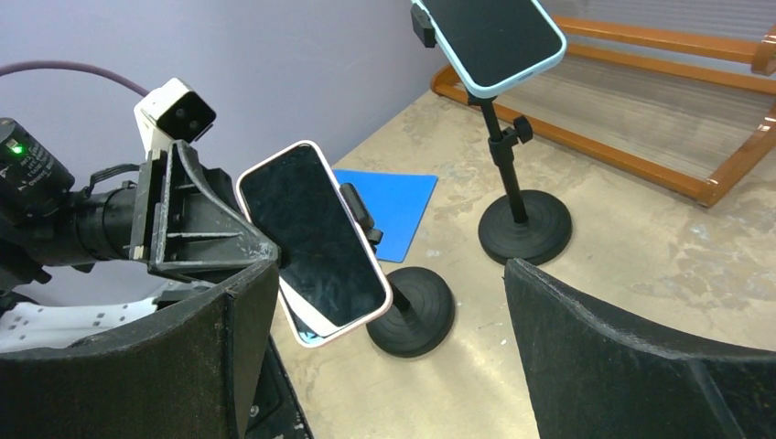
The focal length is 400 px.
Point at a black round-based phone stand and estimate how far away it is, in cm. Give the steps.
Location: (412, 311)
Edges: (397, 356), (432, 270)
Size in the image = √((432 − 397)² + (356 − 270)²) = 93 px
True size ≈ 11.2 cm
Depth = focal length × true size / size in the image = 400 × 11.2 / 93 = 48.2 cm
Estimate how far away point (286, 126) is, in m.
0.702
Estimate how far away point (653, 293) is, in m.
0.393
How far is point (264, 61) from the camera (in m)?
0.630
